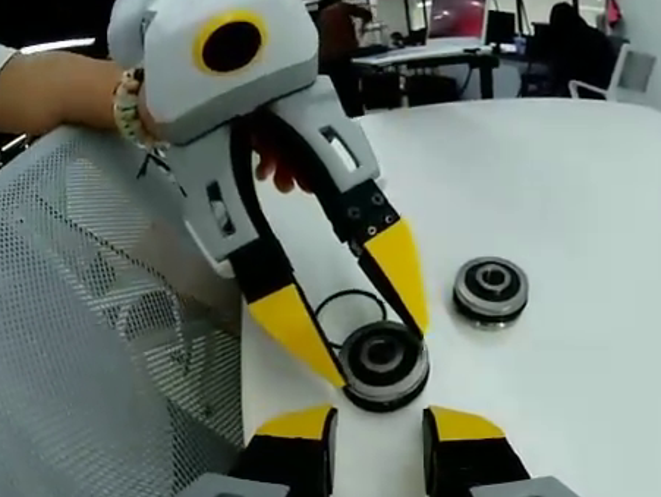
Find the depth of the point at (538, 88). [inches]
44.0 inches
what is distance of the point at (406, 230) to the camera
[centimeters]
12.6 centimeters
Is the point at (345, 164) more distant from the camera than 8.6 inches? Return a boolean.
false
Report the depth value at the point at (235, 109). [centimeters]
11.0 centimeters
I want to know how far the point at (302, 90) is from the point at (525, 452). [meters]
0.188 meters
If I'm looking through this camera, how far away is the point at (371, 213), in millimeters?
126 millimeters
